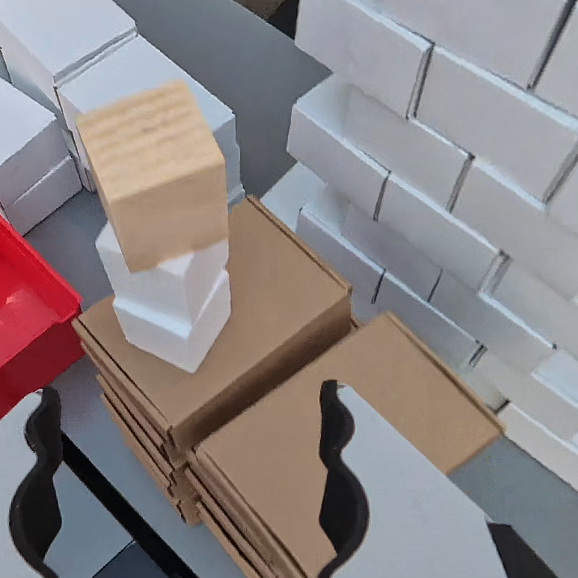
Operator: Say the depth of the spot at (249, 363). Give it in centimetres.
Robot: Around 37.5 cm.
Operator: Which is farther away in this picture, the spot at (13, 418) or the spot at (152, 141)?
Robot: The spot at (152, 141).
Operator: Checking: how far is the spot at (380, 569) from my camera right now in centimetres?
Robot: Around 7.9 cm.
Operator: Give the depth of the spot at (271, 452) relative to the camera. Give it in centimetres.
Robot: Around 34.4 cm.
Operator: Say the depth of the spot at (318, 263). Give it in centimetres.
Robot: Around 41.9 cm.
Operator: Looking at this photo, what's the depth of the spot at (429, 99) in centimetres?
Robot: Around 45.0 cm.
